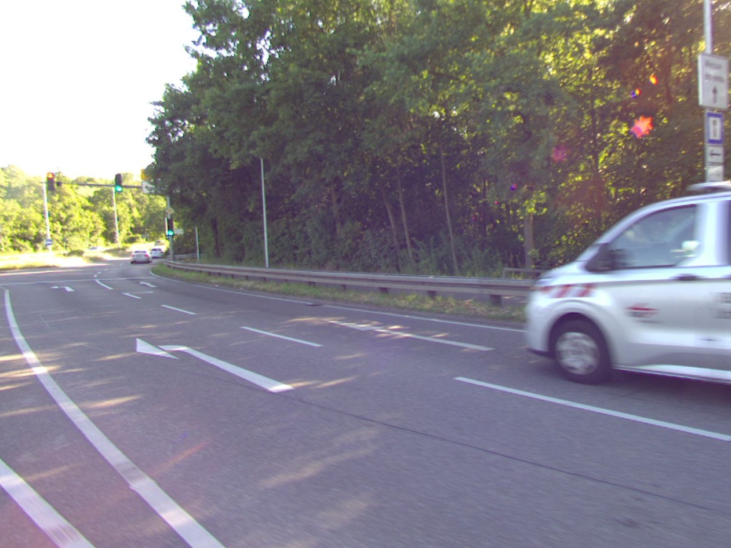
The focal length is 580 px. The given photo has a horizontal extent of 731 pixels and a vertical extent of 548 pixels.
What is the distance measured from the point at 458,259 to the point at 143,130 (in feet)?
66.8

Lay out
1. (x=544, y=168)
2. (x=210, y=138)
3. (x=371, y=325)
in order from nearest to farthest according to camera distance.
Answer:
1. (x=371, y=325)
2. (x=544, y=168)
3. (x=210, y=138)

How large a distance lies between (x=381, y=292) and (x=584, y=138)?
7.15m

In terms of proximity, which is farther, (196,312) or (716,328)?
(196,312)

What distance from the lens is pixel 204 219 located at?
40950 millimetres

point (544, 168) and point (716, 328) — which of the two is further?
point (544, 168)

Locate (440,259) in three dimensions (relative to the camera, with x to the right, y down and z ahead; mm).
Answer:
(2428, -470, 18533)

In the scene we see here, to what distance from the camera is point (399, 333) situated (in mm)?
10019

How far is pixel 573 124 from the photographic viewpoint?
14.8 m

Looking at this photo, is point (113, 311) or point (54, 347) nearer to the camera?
point (54, 347)

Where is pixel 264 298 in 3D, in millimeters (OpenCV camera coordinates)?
(-3164, 733, 18693)

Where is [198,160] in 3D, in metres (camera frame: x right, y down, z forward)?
(-8.10, -5.43, 28.98)

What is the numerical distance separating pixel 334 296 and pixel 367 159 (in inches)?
252

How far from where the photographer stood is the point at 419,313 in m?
12.5

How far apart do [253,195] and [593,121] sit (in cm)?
2128

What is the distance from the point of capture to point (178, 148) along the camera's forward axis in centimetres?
2967

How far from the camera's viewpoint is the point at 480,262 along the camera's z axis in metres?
18.0

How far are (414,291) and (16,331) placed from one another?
26.6ft

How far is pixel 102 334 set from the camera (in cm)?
1098

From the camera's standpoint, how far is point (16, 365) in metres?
8.08

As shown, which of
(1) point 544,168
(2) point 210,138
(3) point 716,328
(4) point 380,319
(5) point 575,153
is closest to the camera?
(3) point 716,328

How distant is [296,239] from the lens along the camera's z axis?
2701 cm

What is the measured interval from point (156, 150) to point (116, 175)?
6.57 metres
